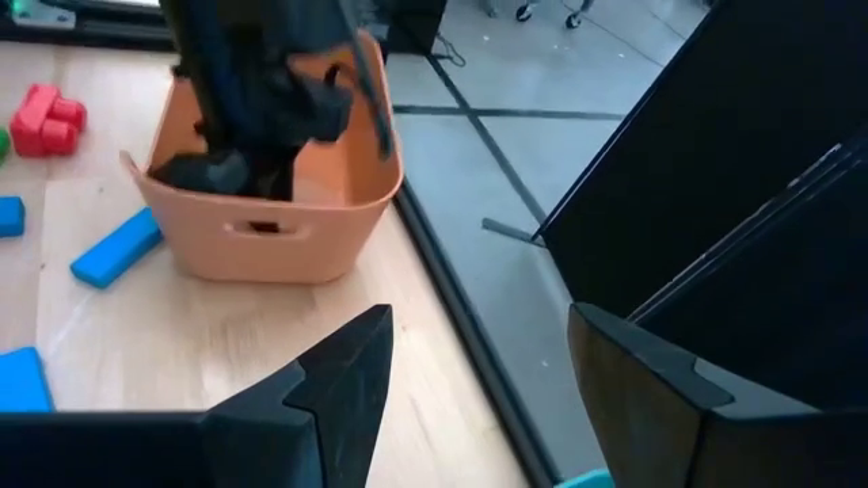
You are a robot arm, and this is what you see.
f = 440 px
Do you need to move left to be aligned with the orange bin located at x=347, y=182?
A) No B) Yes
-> B
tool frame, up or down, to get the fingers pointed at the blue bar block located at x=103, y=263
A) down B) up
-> A
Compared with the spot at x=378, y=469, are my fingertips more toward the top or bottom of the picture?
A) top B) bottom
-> A
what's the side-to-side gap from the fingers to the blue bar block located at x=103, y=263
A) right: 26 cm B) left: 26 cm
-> B
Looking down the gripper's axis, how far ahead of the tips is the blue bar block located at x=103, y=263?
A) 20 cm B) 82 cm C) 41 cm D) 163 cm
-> A
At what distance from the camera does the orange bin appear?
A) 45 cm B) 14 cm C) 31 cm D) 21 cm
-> A
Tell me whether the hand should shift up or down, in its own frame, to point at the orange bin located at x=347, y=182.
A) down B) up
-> A
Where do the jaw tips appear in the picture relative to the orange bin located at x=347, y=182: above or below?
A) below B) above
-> A
